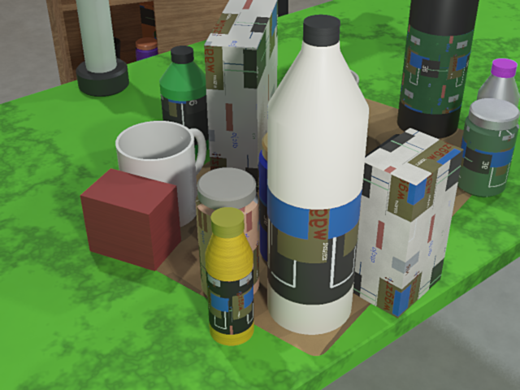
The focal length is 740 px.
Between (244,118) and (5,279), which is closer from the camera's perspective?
(5,279)

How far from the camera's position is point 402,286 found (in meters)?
0.735

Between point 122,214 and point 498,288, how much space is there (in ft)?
4.673

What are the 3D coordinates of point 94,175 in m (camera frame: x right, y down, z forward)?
(-0.219, -0.026, 0.984)

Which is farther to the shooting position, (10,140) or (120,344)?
(10,140)

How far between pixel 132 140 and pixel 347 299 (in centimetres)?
33.2

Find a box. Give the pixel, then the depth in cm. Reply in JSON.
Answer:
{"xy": [405, 219], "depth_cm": 69.3}

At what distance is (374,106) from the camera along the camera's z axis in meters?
1.134

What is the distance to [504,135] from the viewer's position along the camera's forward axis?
34.61 inches

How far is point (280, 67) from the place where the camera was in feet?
4.106

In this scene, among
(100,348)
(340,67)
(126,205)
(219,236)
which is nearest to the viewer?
(340,67)

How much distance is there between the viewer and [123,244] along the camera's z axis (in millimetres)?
821

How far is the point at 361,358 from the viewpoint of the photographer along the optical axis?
745 mm

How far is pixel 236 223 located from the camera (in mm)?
661

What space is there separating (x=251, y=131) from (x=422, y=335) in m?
1.102

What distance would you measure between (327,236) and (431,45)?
41.8 centimetres

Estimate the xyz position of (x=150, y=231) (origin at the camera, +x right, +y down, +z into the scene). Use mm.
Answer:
(-116, 39, 791)

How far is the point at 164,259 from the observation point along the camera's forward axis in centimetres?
83.7
